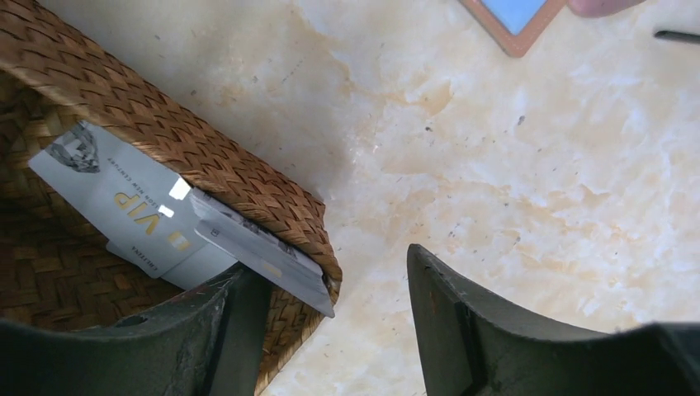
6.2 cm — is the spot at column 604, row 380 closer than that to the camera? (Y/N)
Y.
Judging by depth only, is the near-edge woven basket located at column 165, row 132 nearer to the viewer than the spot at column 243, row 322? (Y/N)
N.
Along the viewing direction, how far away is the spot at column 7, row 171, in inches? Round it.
~7 in.
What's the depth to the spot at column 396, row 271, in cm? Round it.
~24 cm.
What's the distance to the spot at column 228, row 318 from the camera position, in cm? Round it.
~9 cm.
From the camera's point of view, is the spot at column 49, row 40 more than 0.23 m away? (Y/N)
N.
